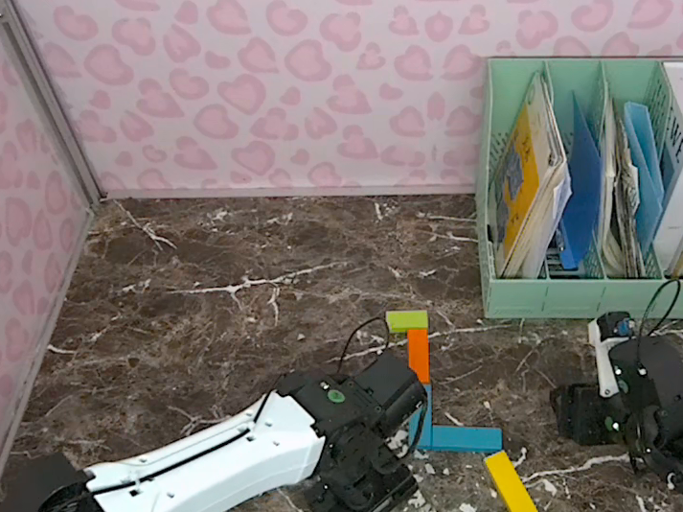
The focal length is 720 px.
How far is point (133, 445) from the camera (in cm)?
94.8
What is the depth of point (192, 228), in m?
1.192
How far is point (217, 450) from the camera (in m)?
0.521
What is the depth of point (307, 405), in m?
0.595
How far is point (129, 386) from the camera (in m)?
1.002
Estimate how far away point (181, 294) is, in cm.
110.7
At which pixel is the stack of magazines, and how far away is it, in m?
(620, 246), 1.028 m
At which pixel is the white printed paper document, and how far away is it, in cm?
(530, 212), 97.8 cm
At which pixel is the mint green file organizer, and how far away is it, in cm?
(602, 189), 95.8 cm
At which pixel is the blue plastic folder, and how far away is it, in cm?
(578, 246), 114.4 cm
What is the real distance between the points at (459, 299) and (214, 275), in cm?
38.7
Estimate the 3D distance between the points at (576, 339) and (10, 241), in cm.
83.7
